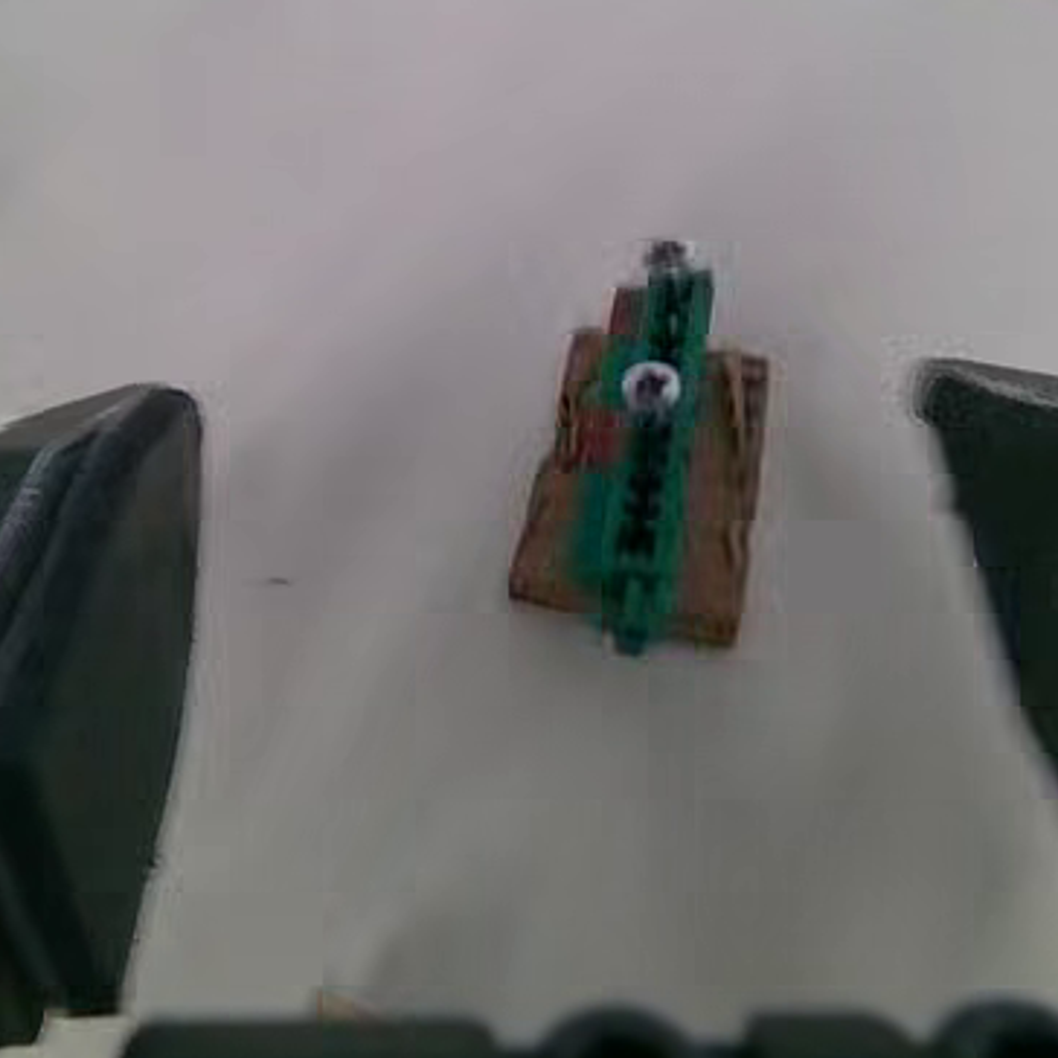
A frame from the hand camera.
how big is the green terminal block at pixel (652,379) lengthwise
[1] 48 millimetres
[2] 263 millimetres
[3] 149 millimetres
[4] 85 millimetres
[1] 48 millimetres
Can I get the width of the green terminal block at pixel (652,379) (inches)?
0.4 inches.
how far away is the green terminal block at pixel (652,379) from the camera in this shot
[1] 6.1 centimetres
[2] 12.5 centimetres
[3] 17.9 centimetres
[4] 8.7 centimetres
[2] 12.5 centimetres
